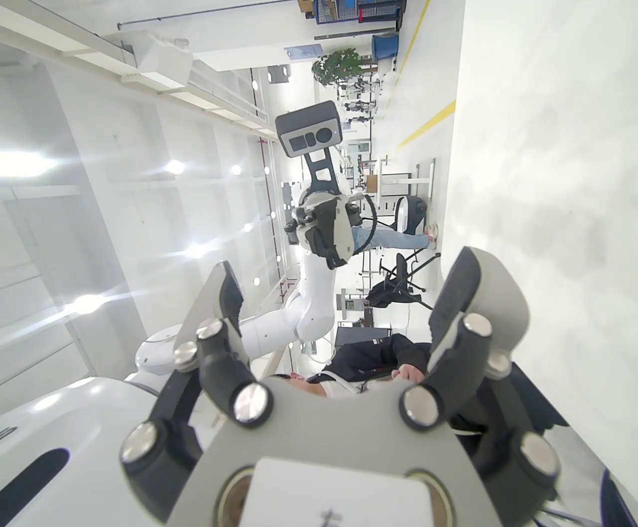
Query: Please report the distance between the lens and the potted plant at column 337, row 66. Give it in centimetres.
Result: 466.5 cm
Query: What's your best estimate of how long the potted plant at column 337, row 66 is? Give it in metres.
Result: 1.084 m
